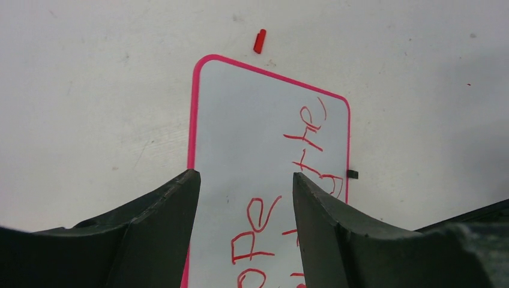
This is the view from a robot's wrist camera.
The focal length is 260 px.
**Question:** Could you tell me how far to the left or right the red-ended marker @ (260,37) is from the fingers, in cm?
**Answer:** Right 1.4 cm

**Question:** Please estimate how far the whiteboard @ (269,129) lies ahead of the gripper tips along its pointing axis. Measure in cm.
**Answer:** Approximately 13.5 cm

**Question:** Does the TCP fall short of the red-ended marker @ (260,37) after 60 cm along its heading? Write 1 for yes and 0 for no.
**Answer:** 0

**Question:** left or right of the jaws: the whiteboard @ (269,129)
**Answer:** Right

